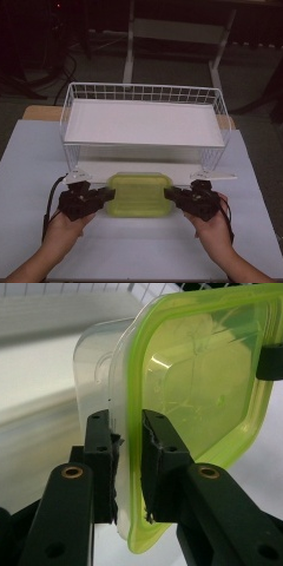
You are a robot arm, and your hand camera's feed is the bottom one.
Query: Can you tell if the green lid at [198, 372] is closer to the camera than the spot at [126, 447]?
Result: No
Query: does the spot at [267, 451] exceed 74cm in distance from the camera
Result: No
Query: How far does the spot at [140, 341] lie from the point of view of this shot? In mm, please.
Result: 90mm
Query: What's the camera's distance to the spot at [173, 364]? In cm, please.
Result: 15.6cm
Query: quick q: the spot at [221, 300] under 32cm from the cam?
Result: Yes
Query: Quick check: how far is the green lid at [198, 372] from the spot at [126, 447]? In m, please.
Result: 0.100m
